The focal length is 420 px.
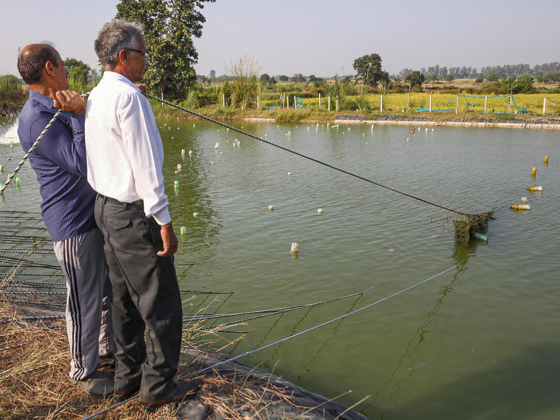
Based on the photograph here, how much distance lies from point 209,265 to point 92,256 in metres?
3.42

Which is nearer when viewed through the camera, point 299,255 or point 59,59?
point 59,59

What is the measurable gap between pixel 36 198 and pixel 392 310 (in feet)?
25.2

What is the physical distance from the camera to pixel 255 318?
3.99 metres

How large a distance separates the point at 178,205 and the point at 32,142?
631 centimetres

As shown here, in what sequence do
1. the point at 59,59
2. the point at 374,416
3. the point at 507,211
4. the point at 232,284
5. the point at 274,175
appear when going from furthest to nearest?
the point at 274,175, the point at 507,211, the point at 232,284, the point at 374,416, the point at 59,59

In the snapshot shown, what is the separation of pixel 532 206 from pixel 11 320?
7.94 metres

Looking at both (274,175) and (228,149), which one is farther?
(228,149)

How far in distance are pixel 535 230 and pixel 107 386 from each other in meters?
6.41

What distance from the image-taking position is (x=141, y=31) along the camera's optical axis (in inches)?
78.4

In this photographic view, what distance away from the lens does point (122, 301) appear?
6.69ft

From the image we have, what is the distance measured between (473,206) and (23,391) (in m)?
7.31

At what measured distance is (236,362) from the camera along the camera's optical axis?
2905 mm

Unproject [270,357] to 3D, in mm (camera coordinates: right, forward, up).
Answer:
(-84, 3610, -1266)

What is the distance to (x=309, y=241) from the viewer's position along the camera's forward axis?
613cm

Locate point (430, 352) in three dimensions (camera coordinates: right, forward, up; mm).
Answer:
(1293, 3619, -1222)

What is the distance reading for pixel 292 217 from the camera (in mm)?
7253

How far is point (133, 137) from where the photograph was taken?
1.77 metres

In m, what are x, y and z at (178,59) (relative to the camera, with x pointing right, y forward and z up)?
(-5.64, 23.52, 8.39)

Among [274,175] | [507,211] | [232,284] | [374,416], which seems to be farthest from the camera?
[274,175]

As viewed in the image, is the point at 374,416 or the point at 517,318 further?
the point at 517,318

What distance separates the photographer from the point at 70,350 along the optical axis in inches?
93.4

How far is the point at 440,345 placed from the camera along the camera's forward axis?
3.71m
